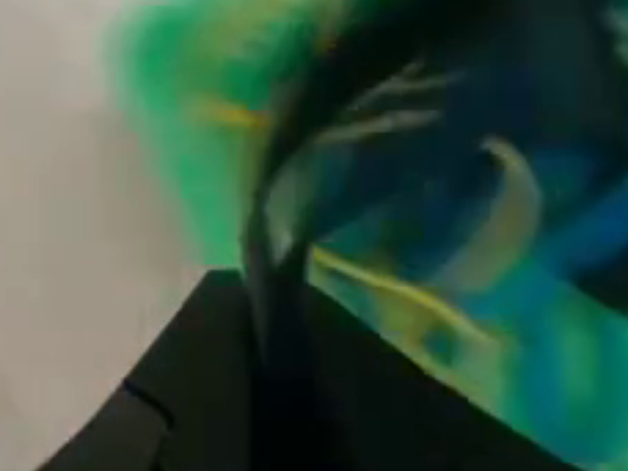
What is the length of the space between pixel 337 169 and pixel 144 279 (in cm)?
6.1

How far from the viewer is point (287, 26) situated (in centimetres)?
16.3

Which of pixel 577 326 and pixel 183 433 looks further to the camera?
pixel 577 326

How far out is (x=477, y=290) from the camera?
20.0 cm

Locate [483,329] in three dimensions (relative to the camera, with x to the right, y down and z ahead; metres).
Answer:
(0.036, 0.020, 0.204)

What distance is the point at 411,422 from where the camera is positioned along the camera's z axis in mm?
71

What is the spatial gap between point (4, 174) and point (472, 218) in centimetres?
10.8

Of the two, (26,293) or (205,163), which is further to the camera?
(26,293)

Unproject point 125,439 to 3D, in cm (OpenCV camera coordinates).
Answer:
(-1.4, 1.5, 6.5)

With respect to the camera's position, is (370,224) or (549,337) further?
(549,337)

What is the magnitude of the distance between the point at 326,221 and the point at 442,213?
24 mm

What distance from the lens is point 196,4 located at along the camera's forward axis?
0.153 metres

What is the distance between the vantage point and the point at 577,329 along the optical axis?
210mm

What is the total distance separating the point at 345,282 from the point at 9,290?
0.082 metres

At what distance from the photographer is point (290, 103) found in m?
0.171

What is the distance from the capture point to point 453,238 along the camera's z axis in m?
0.193

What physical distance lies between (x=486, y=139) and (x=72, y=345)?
0.354 feet

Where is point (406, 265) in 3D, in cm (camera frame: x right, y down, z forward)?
(1.9, 0.6, 19.4)

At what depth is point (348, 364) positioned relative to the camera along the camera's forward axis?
81 mm

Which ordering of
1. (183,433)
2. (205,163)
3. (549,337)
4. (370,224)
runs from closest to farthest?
(183,433), (205,163), (370,224), (549,337)

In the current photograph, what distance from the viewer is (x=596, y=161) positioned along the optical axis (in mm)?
190

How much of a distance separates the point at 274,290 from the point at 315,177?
8.3 centimetres

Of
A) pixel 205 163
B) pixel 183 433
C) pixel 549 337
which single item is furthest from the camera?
pixel 549 337
